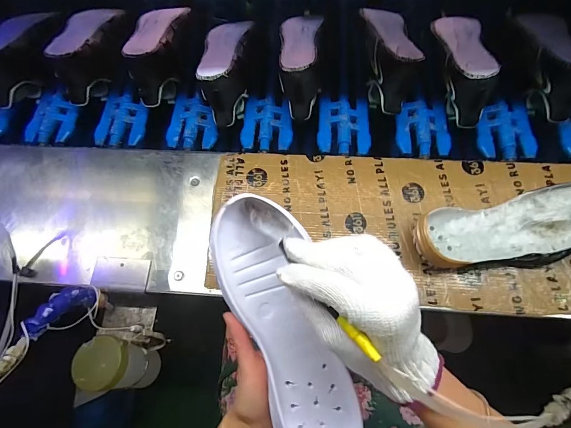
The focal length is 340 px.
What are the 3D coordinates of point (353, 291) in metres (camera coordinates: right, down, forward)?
(0.048, 0.055, 0.243)

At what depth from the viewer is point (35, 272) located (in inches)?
20.18

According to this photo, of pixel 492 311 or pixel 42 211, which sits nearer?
pixel 492 311

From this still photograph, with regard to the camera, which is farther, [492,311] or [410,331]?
[492,311]

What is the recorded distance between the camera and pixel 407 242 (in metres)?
0.50

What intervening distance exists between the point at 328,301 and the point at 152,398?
43.20 inches

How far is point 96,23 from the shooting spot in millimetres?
627

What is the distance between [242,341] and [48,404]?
1.972 feet

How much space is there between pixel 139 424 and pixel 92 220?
2.753ft

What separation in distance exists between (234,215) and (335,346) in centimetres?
14.5

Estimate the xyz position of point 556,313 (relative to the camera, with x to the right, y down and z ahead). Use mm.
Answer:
(360, 132, 464)

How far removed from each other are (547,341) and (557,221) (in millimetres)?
760

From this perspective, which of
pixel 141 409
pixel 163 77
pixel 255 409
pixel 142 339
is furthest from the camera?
pixel 141 409

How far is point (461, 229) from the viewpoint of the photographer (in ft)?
1.57

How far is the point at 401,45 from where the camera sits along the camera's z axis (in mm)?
547

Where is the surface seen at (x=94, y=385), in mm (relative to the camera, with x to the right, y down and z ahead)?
(-261, 233, 461)

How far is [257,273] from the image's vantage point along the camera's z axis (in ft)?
1.12

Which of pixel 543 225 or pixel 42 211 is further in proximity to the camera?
pixel 42 211

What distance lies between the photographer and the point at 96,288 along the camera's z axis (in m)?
0.47

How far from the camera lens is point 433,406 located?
239 mm

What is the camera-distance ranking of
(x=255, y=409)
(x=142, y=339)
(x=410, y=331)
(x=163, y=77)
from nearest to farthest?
(x=410, y=331) < (x=255, y=409) < (x=142, y=339) < (x=163, y=77)

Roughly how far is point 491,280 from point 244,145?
442 mm

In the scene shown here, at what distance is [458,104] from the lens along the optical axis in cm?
57.1
